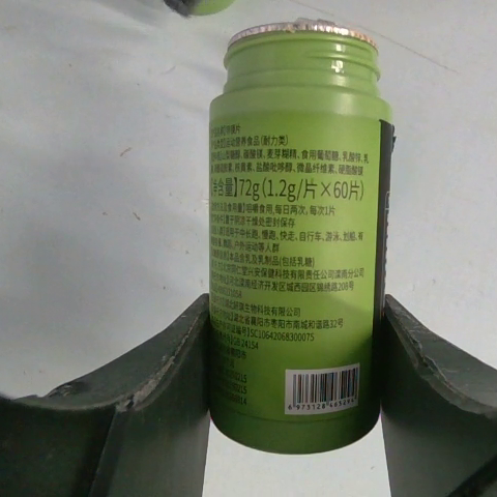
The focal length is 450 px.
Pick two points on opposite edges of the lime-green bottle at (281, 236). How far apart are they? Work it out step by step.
True size ≈ 4.5 cm
Edge pixels: (210, 236), (385, 236)
Size in pixels = 385 - 210 = 175 px
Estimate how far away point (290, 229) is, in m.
0.104
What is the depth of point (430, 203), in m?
0.239
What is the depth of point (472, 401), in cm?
6.5
